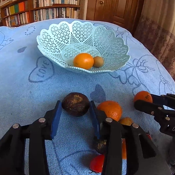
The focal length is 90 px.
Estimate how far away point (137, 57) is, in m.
0.260
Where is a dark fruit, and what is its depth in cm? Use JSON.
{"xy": [75, 104], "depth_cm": 11.9}
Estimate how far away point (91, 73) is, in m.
0.133
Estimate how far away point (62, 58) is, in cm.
21.3
